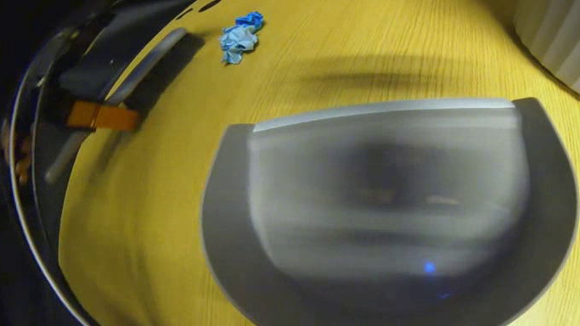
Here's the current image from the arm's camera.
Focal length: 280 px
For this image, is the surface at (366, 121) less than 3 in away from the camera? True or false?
False
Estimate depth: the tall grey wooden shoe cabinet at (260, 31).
Not in frame
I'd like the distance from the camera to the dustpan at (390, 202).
Approx. 5.2 in
